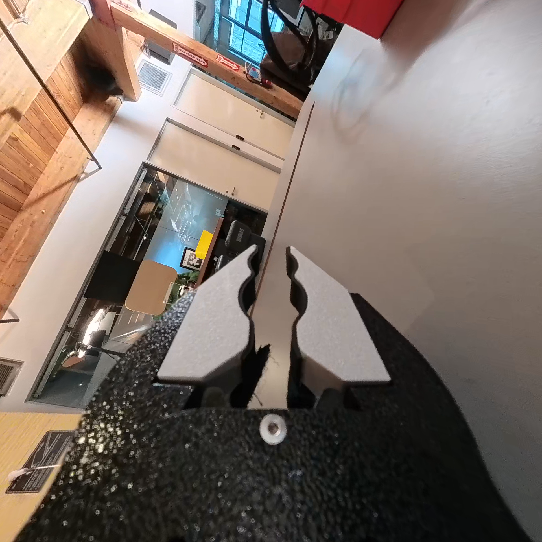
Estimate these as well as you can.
So how far away from us is the white table @ (x=425, y=235) in this picture? Answer: 0.4 feet.
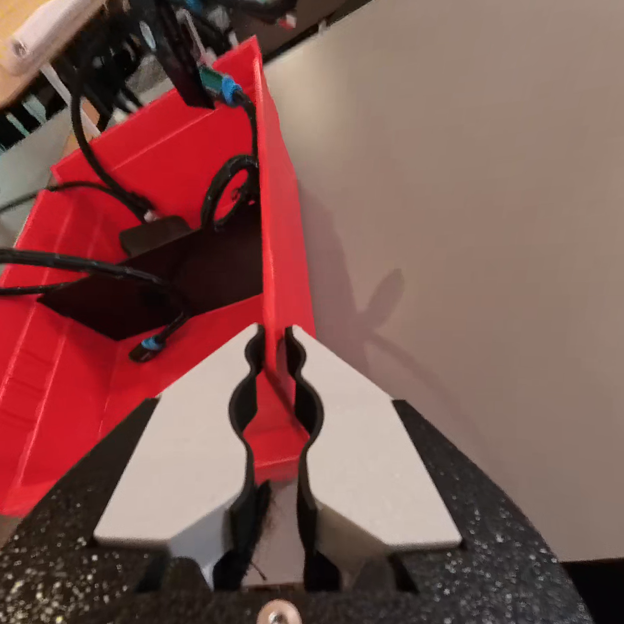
So how far away from us is the spot at (x=30, y=92) in this picture? Answer: 5.8 feet.
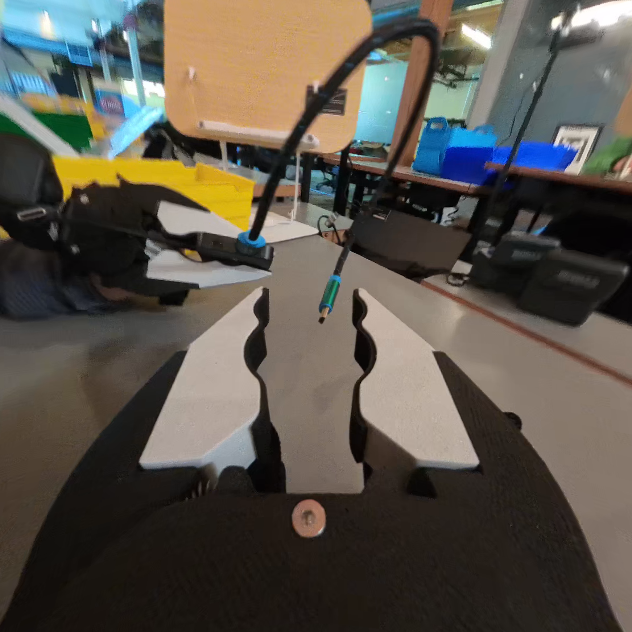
So how far away from us is the free plug @ (x=328, y=296) in this picture? Answer: 0.7 feet.
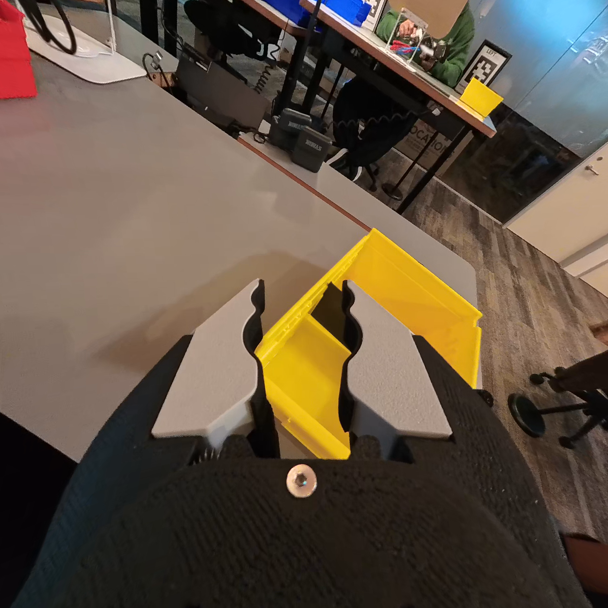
So how far away from us is the spot at (x=314, y=17) in this picture? Answer: 4.1 feet.
